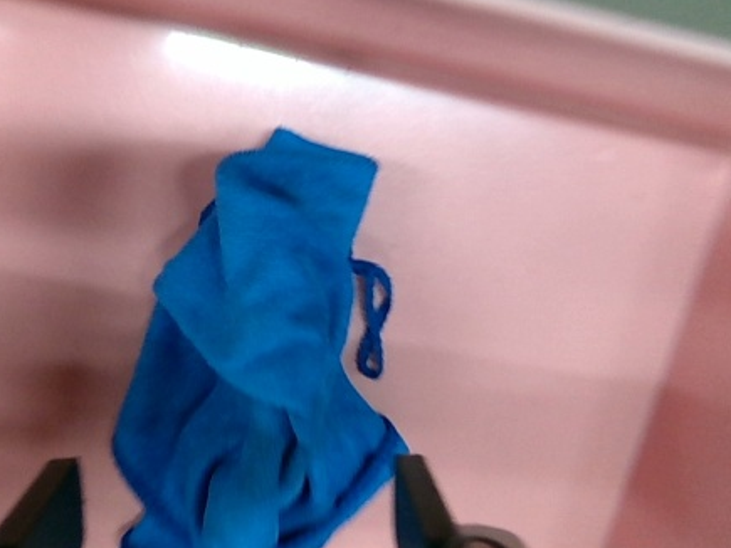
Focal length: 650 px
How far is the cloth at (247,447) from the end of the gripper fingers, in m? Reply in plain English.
From the end effector fingertips to the cloth at (247,447) it is 0.036 metres.
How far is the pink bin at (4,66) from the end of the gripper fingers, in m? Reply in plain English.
From the end effector fingertips to the pink bin at (4,66) it is 0.157 metres.
